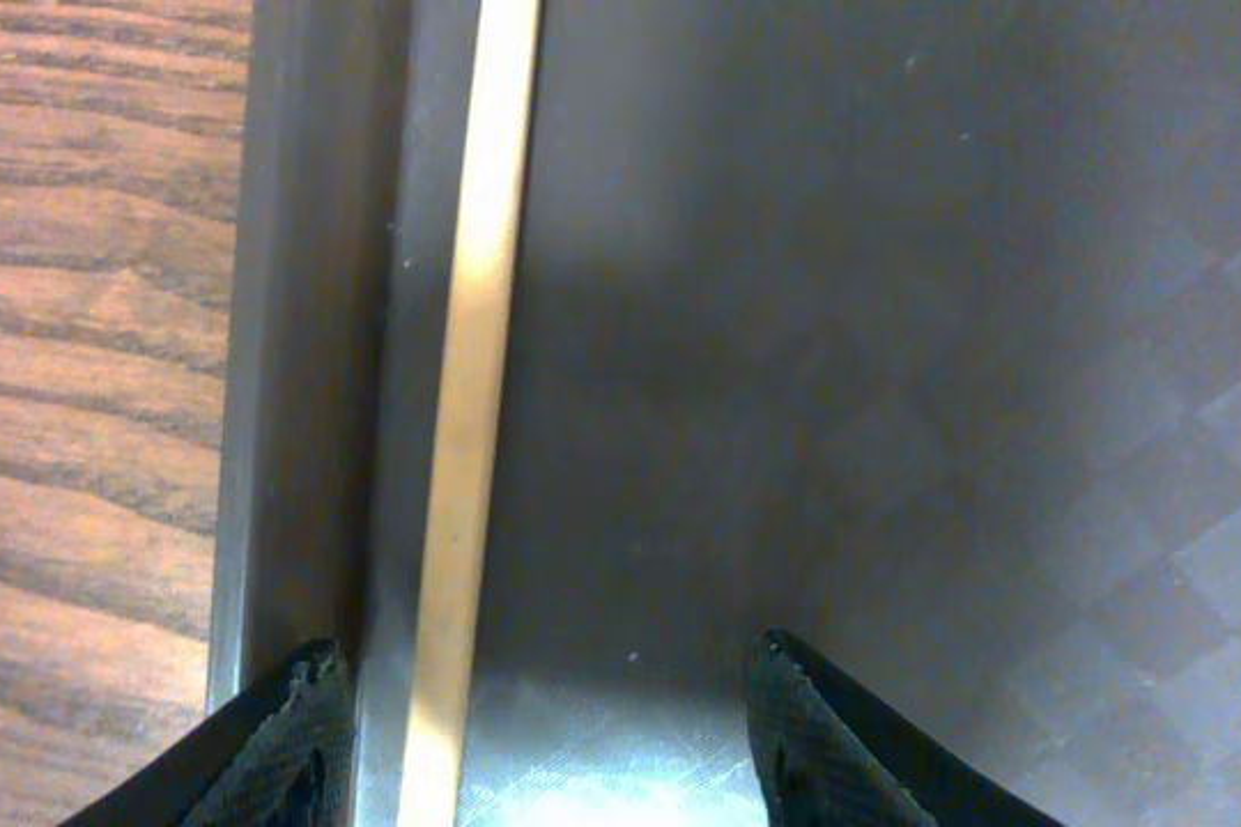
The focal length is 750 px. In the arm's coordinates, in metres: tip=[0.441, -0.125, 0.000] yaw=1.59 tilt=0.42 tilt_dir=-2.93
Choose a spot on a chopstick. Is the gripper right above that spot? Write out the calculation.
Chopstick: pixel (474, 345)
Where the gripper would land: (534, 660)
Error right in the image ~ -0.007 m
Error up in the image ~ 0.042 m
Image right, in the arm's axes = (cos(yaw), sin(yaw)) = (cos(1.59), sin(1.59)) = (-0.019, 1.000)
Image up, in the arm's axes = (-sin(yaw), cos(yaw)) = (-1.000, -0.019)
Move = error right * image right + error up * image up = -0.007 * (-0.019, 1.000) + 0.042 * (-1.000, -0.019) = (-0.042, -0.008) m
Goal = tip + move = (0.441, -0.125) + (-0.042, -0.008) = (0.399, -0.133) m
Distance to move = sqrt((-0.042)**2 + (-0.008)**2) = 0.043 m
Lined up (within 0.02 m)? 0.043 >= 0.02, so no
